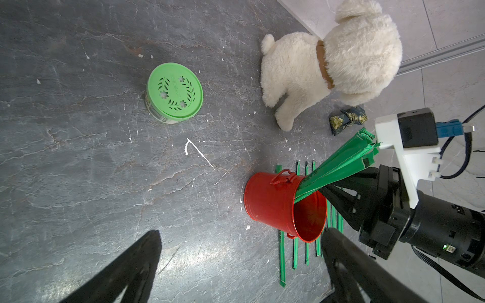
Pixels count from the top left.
Prompt: Relative to the camera, what is the 3D location of the fluffy white toy dog? Give three values in inches along the axes x forward, y right, z down.
Response: [12.2, 4.3, -5.1]

Prompt: position of the green-lidded jar wrt camera, x forward, y right, z down, units inches?
Response: [8.4, -3.3, -2.4]

